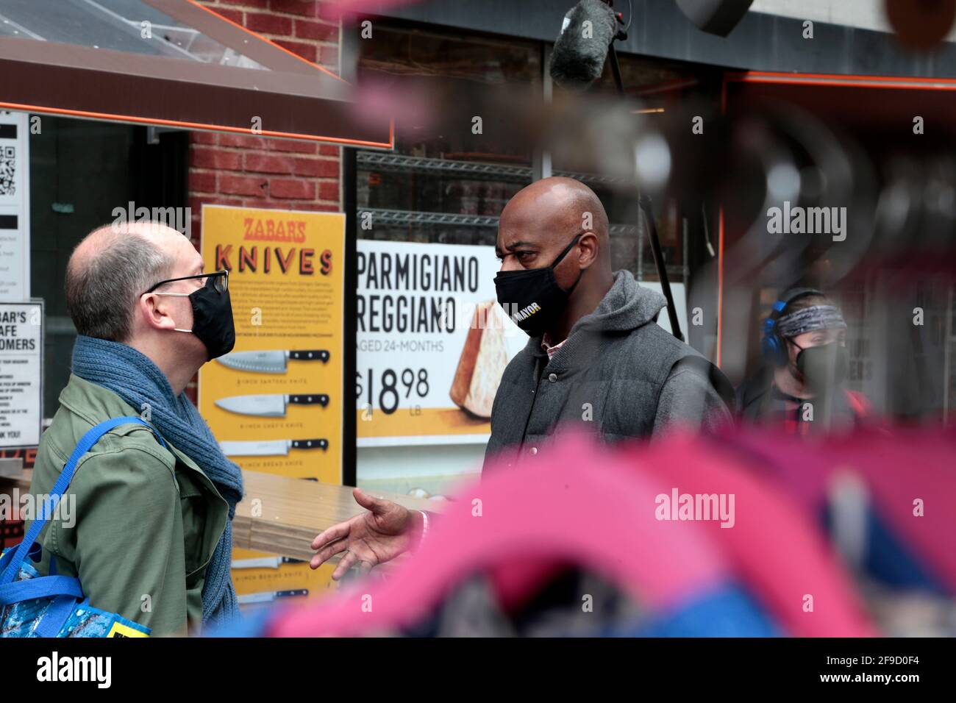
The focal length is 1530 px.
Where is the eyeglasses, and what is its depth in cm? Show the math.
Pixel: (215, 277)
Edge pixels: (143, 291), (229, 279)
Size in pixels = √((229 − 143)² + (291 − 279)²) = 87 px
Physical size ≈ 14.6 cm
Depth = focal length × physical size ÷ size in pixels = 1530 × 14.6 ÷ 87 = 256.8 cm
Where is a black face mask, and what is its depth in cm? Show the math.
Pixel: (534, 295)
Edge pixels: (510, 318), (583, 232)
Size in pixels = √((583 − 510)² + (318 − 232)²) = 113 px
Physical size ≈ 18.4 cm
Depth = focal length × physical size ÷ size in pixels = 1530 × 18.4 ÷ 113 = 249.1 cm
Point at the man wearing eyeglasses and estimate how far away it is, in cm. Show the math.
Pixel: (128, 470)
Edge pixels: (137, 223), (154, 633)
Size in pixels = √((154 − 137)² + (633 − 223)²) = 410 px
Physical size ≈ 64.7 cm
Depth = focal length × physical size ÷ size in pixels = 1530 × 64.7 ÷ 410 = 241.4 cm
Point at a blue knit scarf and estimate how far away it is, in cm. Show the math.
Pixel: (182, 435)
Edge pixels: (107, 340), (236, 616)
Size in pixels = √((236 − 107)² + (616 − 340)²) = 305 px
Physical size ≈ 48.3 cm
Depth = focal length × physical size ÷ size in pixels = 1530 × 48.3 ÷ 305 = 242.3 cm
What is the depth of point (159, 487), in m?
2.268
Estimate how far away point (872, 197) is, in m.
1.727
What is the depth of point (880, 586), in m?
1.715
